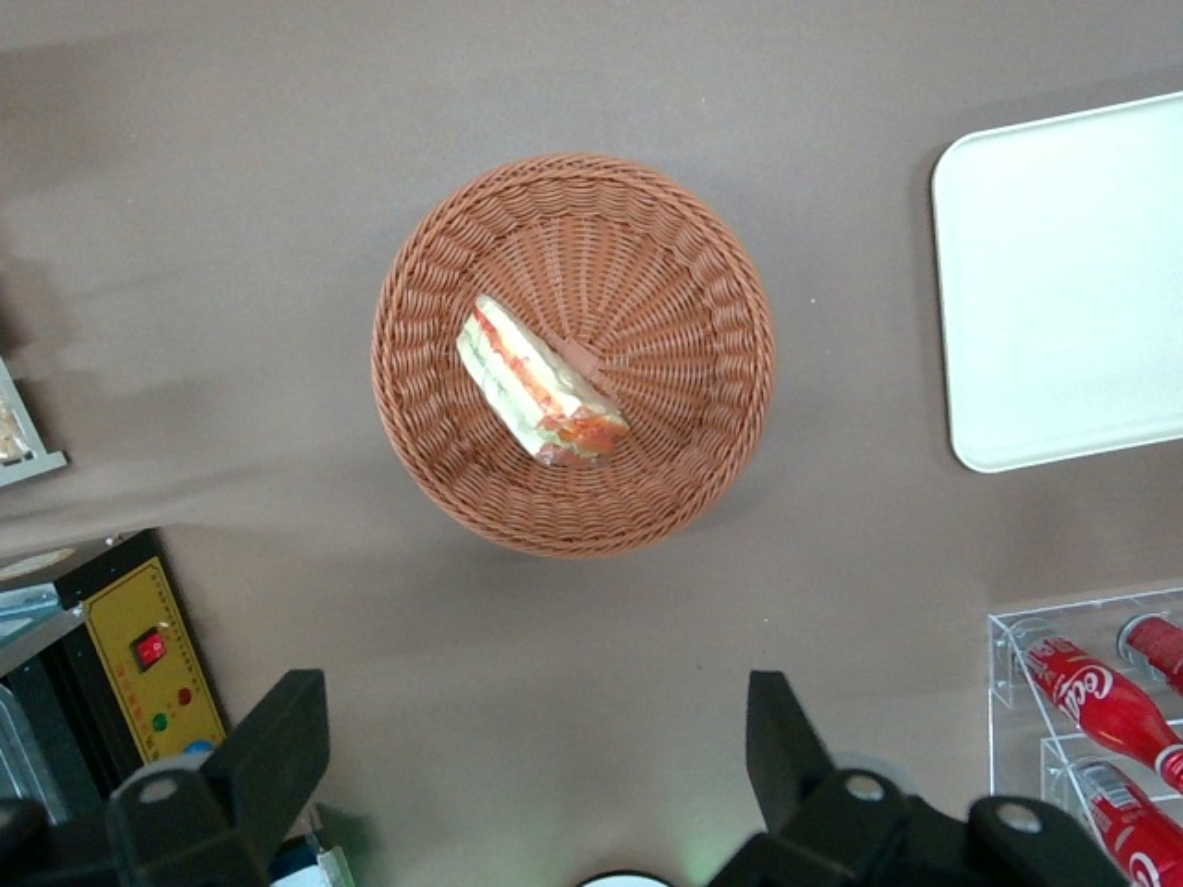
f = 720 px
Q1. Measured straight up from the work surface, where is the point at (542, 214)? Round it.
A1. 2 centimetres

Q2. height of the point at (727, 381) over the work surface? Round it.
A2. 3 centimetres

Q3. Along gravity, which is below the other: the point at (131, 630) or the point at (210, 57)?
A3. the point at (210, 57)

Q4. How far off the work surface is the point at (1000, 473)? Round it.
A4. 0 centimetres

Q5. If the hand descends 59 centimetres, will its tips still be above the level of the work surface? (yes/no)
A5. no

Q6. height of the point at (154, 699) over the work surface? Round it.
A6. 8 centimetres

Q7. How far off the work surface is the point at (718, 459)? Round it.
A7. 5 centimetres

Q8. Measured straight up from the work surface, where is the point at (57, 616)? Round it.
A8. 13 centimetres

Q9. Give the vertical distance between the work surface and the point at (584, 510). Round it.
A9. 3 centimetres

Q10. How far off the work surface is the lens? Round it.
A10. 58 centimetres

